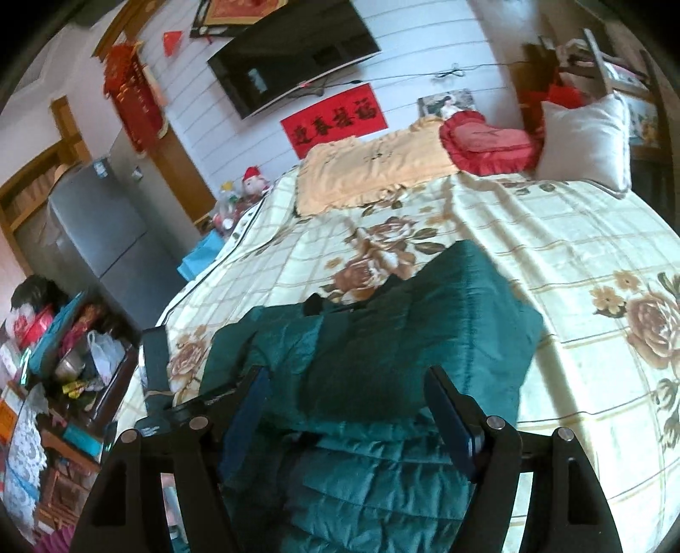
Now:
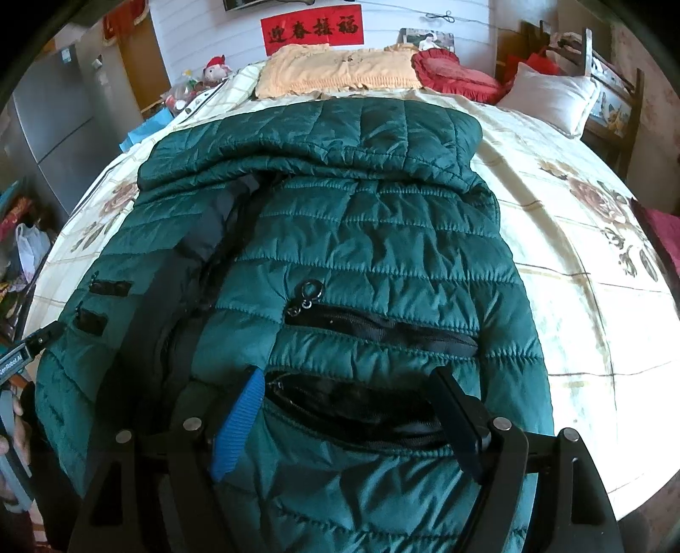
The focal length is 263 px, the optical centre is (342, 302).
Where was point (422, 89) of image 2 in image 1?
[459, 175]
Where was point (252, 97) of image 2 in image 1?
[294, 214]
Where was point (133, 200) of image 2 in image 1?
[196, 378]
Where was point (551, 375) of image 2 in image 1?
out of view
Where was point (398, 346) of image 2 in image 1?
out of view
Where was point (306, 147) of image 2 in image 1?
[328, 429]
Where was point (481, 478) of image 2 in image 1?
on the gripper
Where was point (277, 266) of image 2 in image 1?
[314, 544]
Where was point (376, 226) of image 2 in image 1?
[388, 518]
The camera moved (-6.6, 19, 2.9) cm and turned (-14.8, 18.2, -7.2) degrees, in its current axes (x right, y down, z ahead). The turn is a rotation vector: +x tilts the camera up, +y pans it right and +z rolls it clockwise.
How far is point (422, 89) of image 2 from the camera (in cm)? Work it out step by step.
In image 1: (459, 175)
Lens distortion: too large to triangulate
Depth by eye ≈ 69.3 cm
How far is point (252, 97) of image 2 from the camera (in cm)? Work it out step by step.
In image 1: (294, 214)
Lens distortion: too large to triangulate
Depth by eye ≈ 81.0 cm
